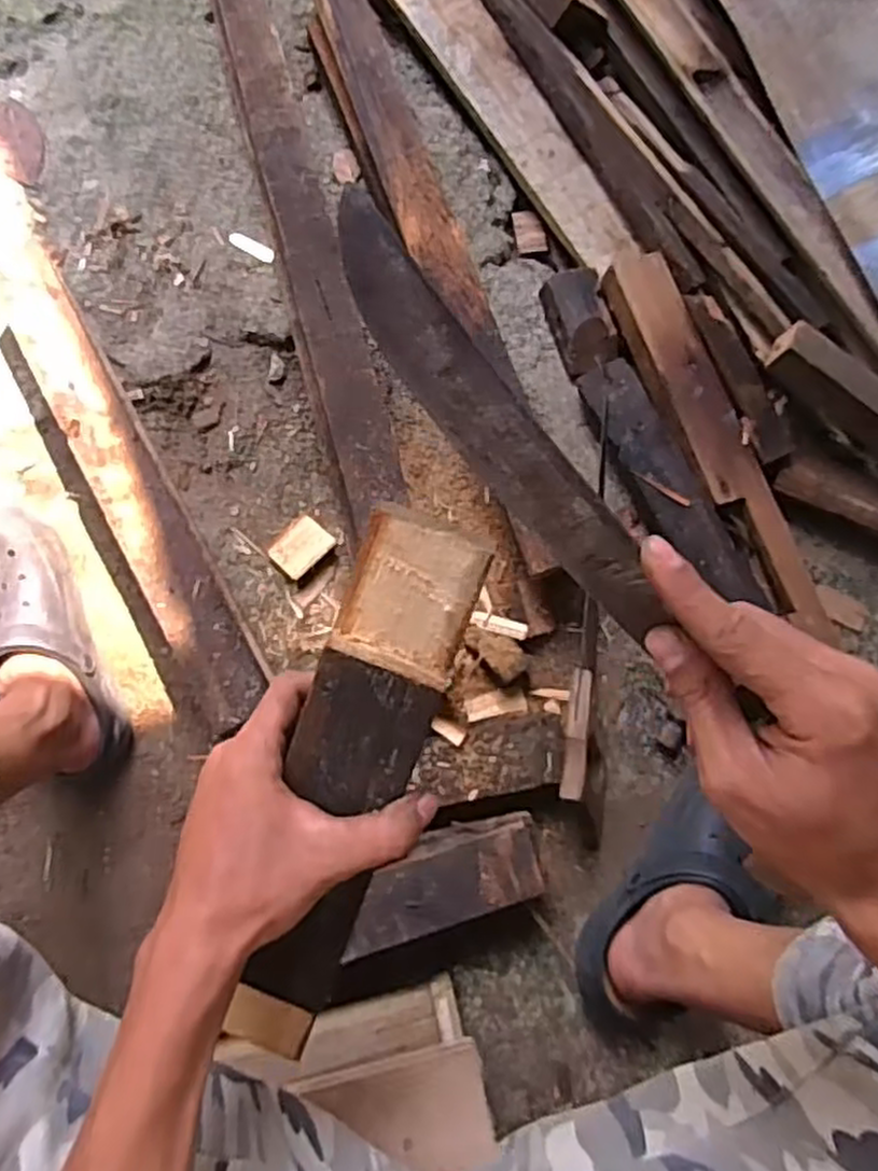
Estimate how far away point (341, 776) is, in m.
0.373
